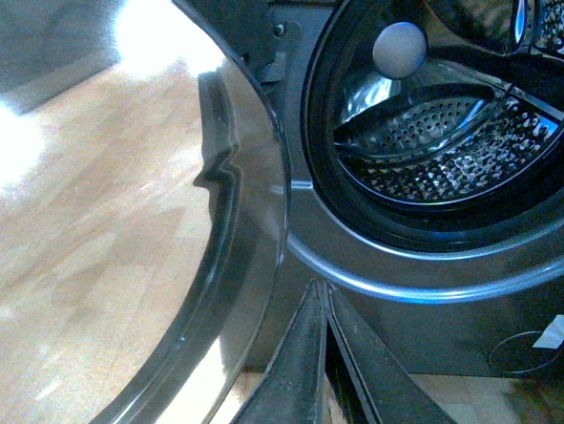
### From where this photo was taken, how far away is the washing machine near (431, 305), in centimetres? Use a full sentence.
From the viewpoint of this photo, the washing machine near (431, 305) is 57.2 cm away.

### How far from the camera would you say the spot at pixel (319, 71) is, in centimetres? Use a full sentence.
The distance between the lens and the spot at pixel (319, 71) is 38.3 cm.

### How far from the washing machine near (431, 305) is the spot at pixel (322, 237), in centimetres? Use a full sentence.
Taking depth into account, the spot at pixel (322, 237) and the washing machine near (431, 305) are 21.8 cm apart.

